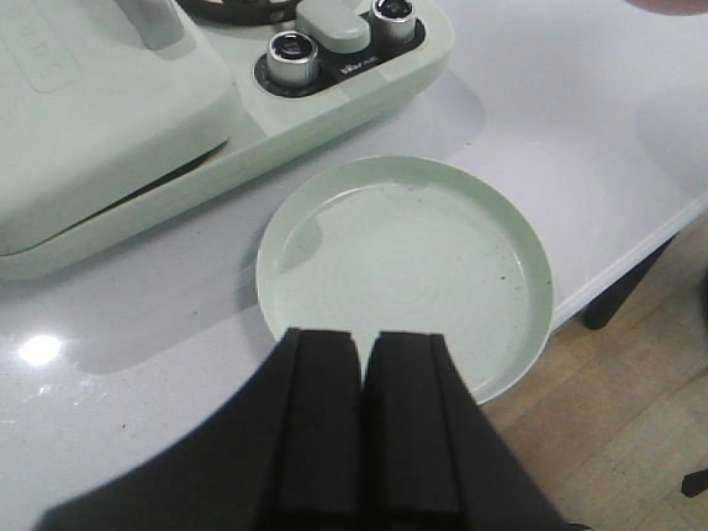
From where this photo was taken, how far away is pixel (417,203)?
Roughly 0.422m
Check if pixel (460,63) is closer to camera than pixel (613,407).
Yes
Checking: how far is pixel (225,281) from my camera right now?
Roughly 0.387m
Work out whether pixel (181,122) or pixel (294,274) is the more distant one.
Pixel (294,274)
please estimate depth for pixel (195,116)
Roughly 0.326m
